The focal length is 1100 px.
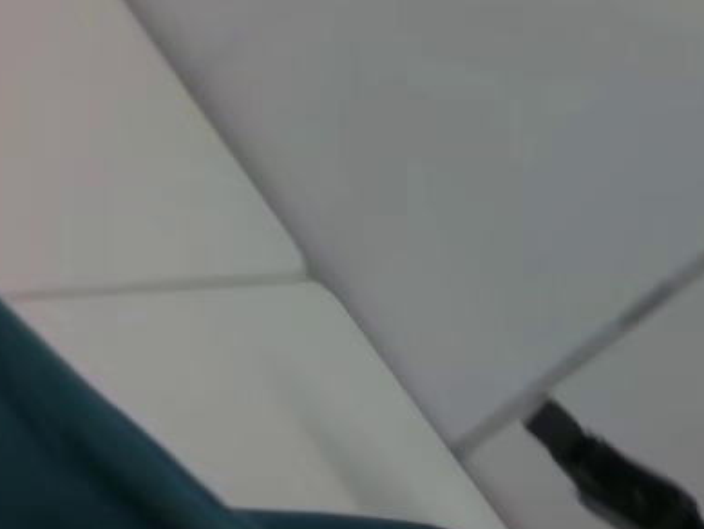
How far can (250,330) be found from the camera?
72.2 cm

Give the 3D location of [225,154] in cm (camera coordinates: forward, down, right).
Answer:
(88.8, -8.8, -10.2)

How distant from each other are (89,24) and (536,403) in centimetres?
44.8

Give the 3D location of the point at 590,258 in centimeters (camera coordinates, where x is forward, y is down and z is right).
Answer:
(77.5, -0.4, 16.9)

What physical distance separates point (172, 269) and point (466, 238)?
0.23 meters

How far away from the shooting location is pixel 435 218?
82.8cm

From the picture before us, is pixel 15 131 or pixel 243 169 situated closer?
pixel 15 131

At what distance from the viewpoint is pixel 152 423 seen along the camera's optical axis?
1.906 ft

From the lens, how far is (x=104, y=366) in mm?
584

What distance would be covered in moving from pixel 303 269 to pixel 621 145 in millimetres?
256

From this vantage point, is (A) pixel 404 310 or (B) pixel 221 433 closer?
(B) pixel 221 433

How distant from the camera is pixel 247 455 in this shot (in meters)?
0.62

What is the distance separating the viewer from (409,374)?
0.84 metres

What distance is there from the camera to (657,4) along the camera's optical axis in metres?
0.75

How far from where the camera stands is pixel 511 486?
80.5 cm

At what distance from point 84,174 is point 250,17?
0.26m

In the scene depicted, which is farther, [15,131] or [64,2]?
[64,2]

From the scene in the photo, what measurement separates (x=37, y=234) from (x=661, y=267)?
16.11 inches

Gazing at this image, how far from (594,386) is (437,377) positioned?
0.395 ft

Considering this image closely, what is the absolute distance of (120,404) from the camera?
1.874ft

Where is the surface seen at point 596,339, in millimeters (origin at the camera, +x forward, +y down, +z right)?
(774, 53, 173)
